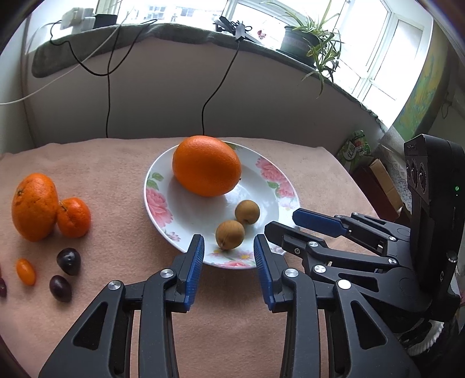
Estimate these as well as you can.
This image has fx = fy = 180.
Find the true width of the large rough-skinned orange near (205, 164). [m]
0.074 m
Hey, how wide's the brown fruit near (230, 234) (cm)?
It's about 2.5 cm across.
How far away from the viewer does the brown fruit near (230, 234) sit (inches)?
It's 5.7 in away.
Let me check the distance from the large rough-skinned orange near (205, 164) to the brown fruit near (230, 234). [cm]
Somewhere around 7.3 cm.
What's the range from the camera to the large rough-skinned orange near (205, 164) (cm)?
17.4 cm, roughly.
